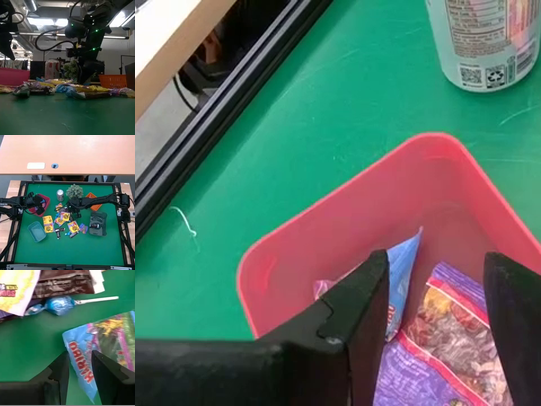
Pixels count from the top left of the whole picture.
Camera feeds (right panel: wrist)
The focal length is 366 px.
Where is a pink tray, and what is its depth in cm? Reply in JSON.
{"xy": [399, 158], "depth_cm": 17.5}
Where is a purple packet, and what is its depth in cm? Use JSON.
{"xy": [444, 339], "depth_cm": 19.8}
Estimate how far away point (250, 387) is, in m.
0.04
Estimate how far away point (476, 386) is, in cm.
18.6
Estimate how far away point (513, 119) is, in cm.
23.8
